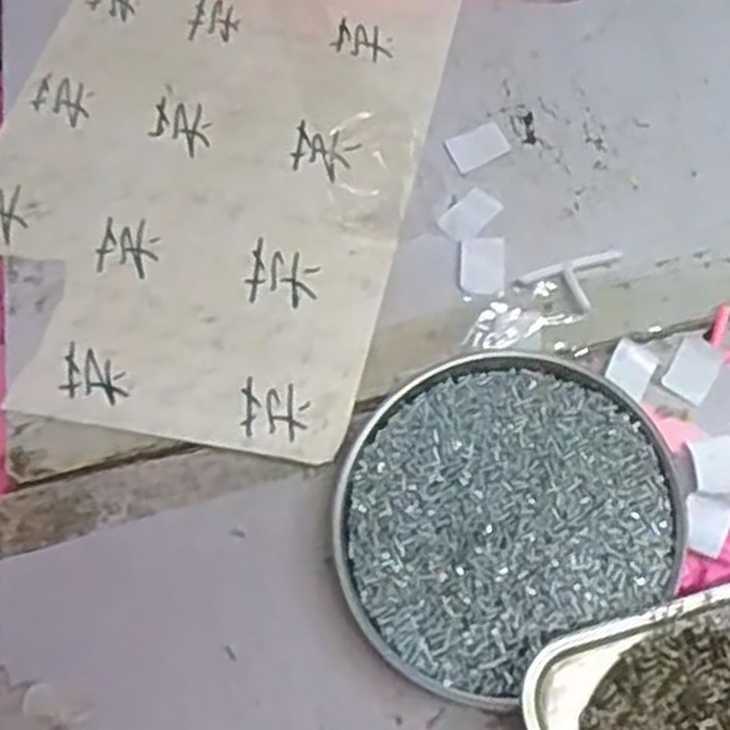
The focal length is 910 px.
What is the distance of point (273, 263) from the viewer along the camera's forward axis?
0.44 meters

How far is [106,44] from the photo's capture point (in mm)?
510

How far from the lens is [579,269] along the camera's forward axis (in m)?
0.41

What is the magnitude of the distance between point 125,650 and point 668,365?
25.2 cm

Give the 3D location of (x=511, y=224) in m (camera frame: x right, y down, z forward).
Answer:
(0.070, -0.068, 0.431)

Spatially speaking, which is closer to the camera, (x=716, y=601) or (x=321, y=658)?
(x=716, y=601)

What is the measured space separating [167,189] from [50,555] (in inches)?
6.91

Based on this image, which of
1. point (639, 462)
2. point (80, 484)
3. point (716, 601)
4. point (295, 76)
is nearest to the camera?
point (716, 601)

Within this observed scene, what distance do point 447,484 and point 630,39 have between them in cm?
26.5

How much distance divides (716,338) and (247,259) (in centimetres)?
22.1

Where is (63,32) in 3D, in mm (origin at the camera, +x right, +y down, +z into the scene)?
(-160, -180, 511)

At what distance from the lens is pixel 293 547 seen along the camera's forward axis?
0.40m

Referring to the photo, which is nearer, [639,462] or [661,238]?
[639,462]

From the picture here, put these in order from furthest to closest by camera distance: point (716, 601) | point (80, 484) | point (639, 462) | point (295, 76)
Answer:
point (295, 76) > point (80, 484) > point (639, 462) > point (716, 601)

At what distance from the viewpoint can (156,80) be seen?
494 mm

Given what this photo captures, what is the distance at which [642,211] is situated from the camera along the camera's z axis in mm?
425

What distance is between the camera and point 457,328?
0.41 m

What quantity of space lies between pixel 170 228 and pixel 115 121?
7.5 centimetres

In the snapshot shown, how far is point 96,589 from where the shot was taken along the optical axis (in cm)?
40.0

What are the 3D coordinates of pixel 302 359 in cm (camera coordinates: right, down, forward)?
(-2.6, -0.4, 41.7)

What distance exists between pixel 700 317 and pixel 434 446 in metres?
0.14

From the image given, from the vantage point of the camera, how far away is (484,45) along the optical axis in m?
0.47

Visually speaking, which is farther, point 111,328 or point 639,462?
point 111,328
